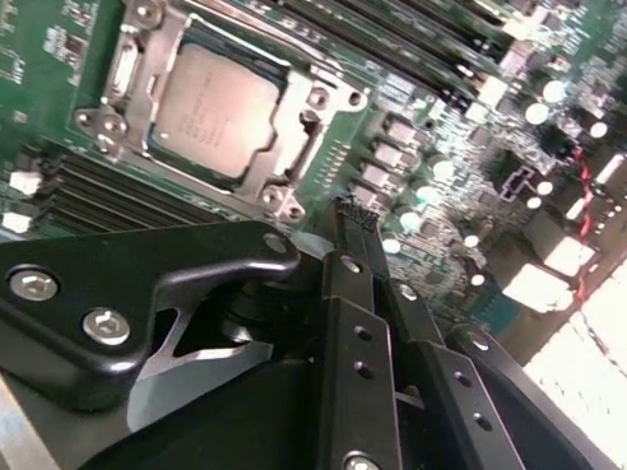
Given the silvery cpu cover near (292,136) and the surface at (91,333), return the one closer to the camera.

Should be the surface at (91,333).

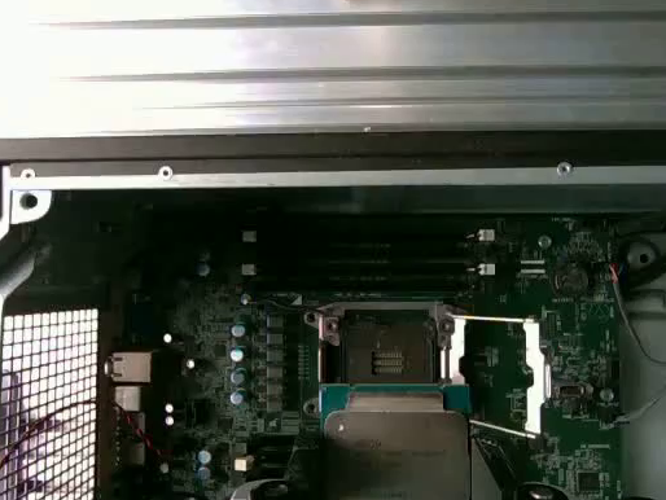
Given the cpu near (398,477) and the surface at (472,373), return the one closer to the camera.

Should be the cpu near (398,477).

